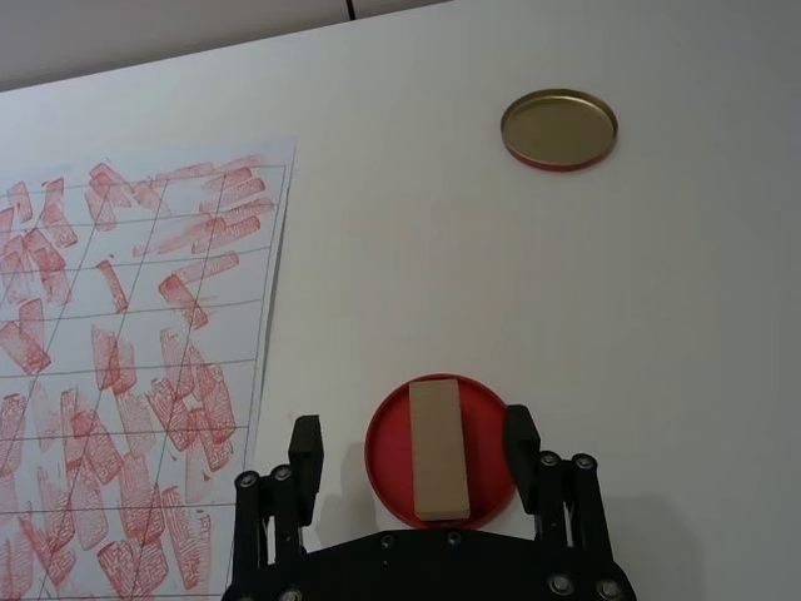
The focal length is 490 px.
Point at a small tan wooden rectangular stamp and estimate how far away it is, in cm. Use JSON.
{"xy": [439, 448], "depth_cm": 17.3}
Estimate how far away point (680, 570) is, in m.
0.174
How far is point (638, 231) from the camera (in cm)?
25.0
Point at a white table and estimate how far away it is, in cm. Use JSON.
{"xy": [651, 313], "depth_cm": 22.6}
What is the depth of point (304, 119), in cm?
32.5
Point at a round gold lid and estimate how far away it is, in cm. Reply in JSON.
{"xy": [558, 127], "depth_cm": 29.0}
